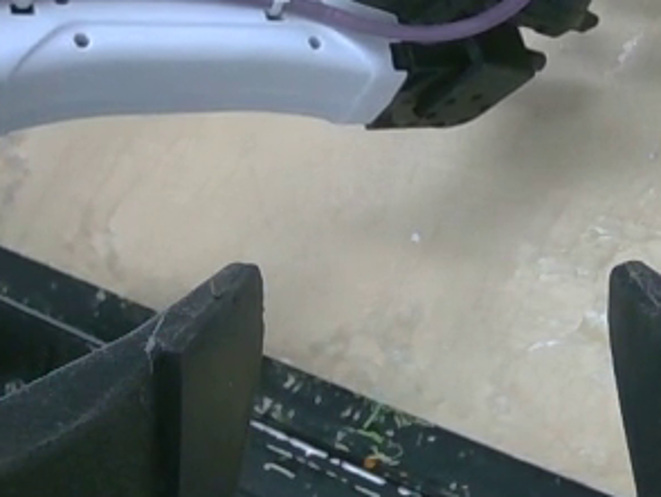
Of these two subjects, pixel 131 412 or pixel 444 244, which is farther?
pixel 444 244

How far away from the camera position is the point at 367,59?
0.37 m

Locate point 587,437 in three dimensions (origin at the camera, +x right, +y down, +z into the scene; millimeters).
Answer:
(134, 99, 456)

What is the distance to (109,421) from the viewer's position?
0.09 metres

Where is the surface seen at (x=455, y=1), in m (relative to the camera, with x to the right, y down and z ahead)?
(0.051, -0.100, 0.350)

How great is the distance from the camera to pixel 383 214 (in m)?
0.54

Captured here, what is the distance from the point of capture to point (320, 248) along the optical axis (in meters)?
0.55

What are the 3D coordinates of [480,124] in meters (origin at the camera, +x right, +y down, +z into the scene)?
(0.088, -0.073, 0.511)

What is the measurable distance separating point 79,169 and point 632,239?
40.3 centimetres

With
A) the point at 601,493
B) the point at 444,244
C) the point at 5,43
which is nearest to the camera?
the point at 5,43

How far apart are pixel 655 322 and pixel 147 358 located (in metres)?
0.07

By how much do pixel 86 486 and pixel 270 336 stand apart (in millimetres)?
485

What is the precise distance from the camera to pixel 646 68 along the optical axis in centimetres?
46.6

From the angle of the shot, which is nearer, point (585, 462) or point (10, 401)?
point (10, 401)

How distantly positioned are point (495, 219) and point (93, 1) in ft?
0.85

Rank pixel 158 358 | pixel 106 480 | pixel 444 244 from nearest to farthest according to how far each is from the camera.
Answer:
pixel 106 480 < pixel 158 358 < pixel 444 244

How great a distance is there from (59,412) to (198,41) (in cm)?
27.0

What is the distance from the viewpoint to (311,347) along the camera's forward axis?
1.791 feet

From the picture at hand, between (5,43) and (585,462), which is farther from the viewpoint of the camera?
(585,462)

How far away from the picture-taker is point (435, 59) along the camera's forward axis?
381 mm

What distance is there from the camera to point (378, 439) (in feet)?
1.69

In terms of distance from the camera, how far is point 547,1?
354 millimetres

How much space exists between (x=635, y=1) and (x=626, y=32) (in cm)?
1.9
